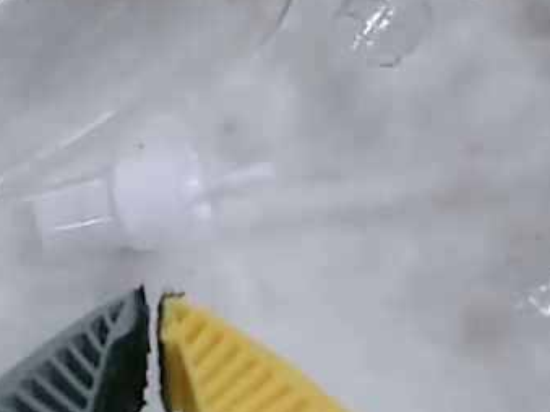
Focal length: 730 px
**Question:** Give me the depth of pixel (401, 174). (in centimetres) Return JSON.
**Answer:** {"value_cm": 18.1}

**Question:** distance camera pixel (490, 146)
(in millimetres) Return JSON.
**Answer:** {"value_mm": 180}

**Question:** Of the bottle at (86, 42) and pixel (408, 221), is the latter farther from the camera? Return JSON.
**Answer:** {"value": false}

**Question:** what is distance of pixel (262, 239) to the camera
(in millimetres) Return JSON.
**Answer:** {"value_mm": 181}

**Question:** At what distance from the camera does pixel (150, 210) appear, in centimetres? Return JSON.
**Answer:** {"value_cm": 16.7}

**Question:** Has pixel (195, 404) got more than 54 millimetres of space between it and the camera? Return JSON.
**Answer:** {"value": true}

